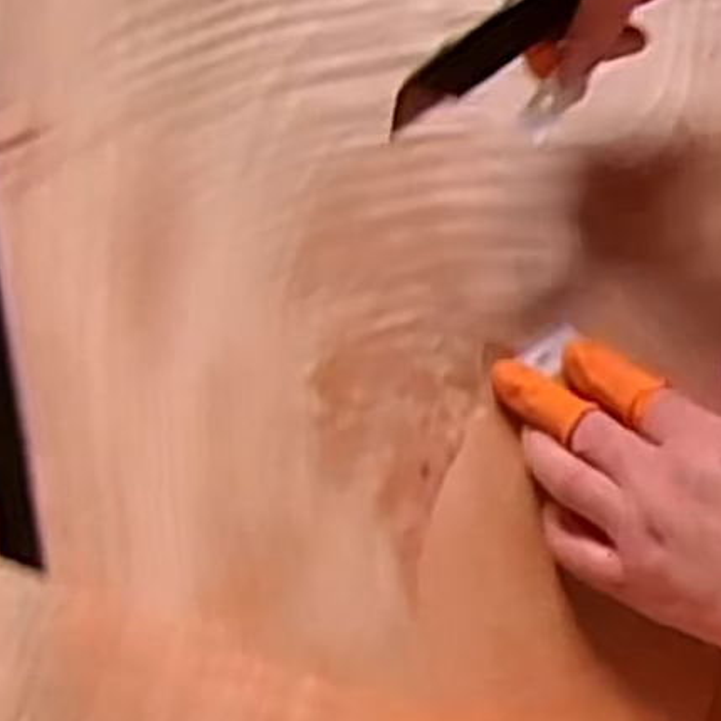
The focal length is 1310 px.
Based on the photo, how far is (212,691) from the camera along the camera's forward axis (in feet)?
1.566

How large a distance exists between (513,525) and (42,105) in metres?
0.264

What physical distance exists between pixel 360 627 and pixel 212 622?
0.055 meters

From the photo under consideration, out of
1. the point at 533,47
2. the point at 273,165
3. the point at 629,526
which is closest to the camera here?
the point at 629,526

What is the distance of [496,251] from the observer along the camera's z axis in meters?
0.536

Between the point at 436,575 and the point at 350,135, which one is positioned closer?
the point at 436,575

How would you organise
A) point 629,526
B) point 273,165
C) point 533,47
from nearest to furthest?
1. point 629,526
2. point 533,47
3. point 273,165

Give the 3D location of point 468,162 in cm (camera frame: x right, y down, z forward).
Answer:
(4.5, -8.2, 54.5)

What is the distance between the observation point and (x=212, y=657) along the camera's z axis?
1.579 feet

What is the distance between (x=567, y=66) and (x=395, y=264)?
10.3cm

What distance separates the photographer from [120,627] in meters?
0.486

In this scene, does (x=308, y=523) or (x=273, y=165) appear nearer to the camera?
(x=308, y=523)

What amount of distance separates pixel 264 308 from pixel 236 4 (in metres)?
0.140

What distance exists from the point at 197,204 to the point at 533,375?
158 millimetres

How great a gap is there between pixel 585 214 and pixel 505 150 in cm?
4.3

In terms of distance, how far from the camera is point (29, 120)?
56.4cm

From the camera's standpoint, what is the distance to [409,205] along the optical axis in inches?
21.40

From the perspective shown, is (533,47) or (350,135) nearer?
(533,47)

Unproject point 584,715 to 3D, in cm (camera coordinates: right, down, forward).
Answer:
(8.2, 13.0, 46.9)

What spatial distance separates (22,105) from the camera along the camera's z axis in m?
0.565

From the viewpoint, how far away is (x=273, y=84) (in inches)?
22.32

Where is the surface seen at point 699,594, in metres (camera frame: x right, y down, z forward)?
(0.114, 0.078, 0.432)

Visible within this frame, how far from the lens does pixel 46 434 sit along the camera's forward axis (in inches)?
20.33
